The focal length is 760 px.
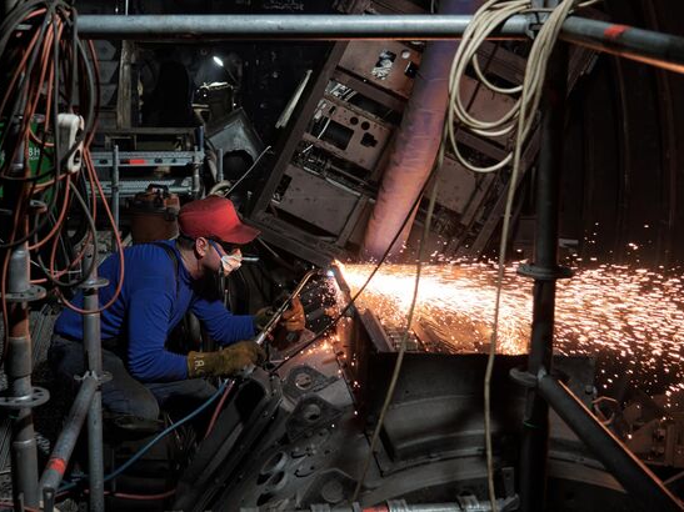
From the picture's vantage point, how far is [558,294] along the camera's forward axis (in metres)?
6.55

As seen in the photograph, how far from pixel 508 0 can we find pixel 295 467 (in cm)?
197

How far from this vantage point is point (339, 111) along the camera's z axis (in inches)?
285

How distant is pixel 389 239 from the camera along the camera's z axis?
6.94 m

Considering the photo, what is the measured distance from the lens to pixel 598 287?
7.15m

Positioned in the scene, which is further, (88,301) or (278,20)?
(88,301)

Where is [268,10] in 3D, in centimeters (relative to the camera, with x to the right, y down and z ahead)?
(-131, -437, 1359)

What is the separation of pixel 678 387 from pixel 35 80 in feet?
18.7

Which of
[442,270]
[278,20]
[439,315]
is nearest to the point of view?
[278,20]

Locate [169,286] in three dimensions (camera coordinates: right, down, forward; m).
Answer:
(-1.01, 0.18, 4.48)

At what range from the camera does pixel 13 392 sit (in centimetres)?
230

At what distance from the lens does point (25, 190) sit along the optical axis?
2203 mm

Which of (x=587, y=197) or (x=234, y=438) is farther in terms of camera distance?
(x=587, y=197)

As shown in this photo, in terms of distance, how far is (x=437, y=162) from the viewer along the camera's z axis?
93.1 inches

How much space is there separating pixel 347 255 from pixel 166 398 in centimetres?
318

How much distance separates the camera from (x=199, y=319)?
5.34 m

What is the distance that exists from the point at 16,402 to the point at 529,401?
1629 millimetres

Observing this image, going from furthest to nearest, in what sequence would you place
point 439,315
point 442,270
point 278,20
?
point 442,270 → point 439,315 → point 278,20

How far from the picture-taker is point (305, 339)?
4.85 metres

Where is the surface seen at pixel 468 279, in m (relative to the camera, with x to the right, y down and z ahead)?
(1.11, 0.20, 6.75)

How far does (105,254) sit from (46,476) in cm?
543

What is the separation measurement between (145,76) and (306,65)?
286 centimetres

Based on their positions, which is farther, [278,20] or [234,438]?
[234,438]
